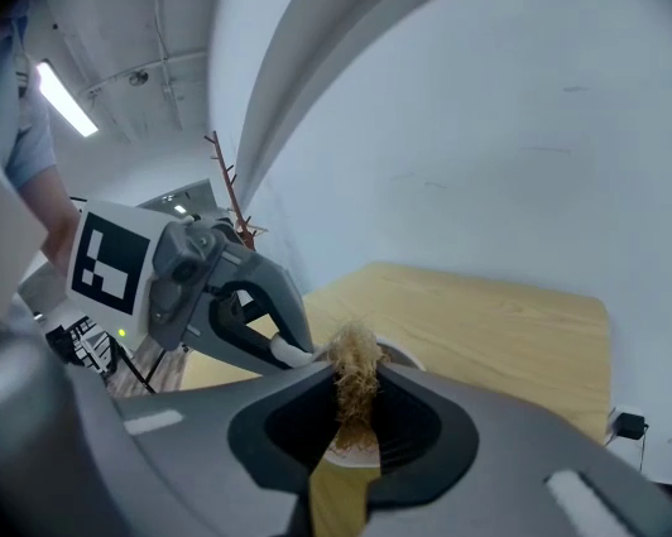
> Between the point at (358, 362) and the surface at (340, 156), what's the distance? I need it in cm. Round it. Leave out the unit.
61
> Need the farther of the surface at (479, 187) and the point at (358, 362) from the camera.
surface at (479, 187)
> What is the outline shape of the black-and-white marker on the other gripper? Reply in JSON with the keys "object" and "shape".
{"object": "black-and-white marker", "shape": "square"}
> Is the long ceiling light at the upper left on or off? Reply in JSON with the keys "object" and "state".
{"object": "ceiling light", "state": "on"}
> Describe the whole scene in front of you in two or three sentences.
Your gripper's jaws are holding a tuft of tan, stringy material over a white container on a light wooden table against a pale wall. To the left, another grey gripper with a black-and-white square marker reaches in toward the container, and a person's arm is visible behind it. Farther back are a brown coat-rack-like stand, a bright ceiling light and some dark equipment.
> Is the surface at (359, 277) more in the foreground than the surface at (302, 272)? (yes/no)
yes
